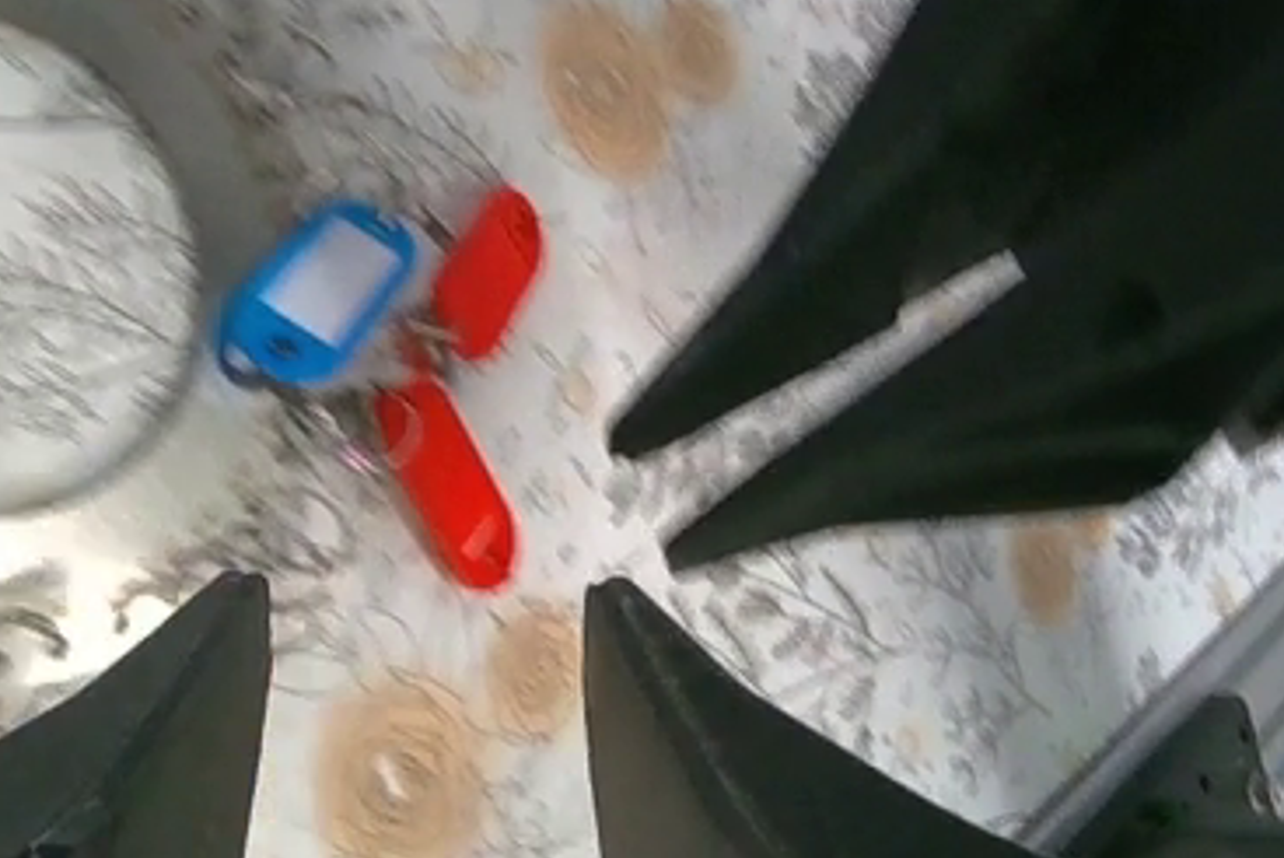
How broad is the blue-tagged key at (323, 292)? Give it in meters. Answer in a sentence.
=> Edge to edge, the blue-tagged key at (323, 292) spans 0.025 meters.
